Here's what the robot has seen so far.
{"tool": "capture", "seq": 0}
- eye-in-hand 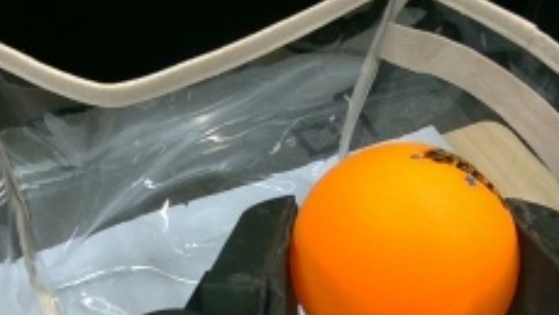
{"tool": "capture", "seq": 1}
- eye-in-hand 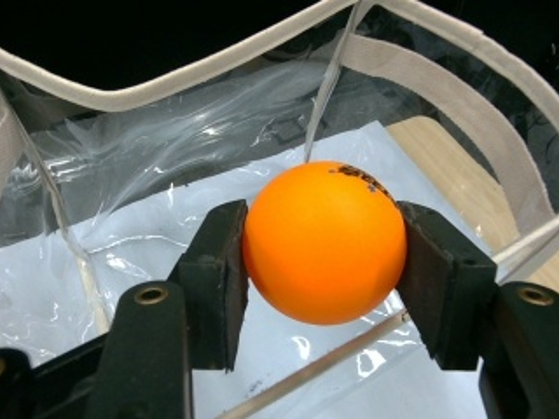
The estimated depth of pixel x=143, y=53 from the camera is twenty-four inches.
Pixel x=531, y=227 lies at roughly eight inches from the camera.
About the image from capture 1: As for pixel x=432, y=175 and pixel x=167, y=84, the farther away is pixel x=432, y=175.
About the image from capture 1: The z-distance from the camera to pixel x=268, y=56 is nine inches.
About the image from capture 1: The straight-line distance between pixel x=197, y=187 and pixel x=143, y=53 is fourteen inches.
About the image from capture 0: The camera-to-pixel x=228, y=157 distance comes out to fourteen inches.
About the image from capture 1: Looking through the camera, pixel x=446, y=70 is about nine inches away.
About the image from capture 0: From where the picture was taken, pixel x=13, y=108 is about ten inches away.
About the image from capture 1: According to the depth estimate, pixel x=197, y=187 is fifteen inches from the camera.
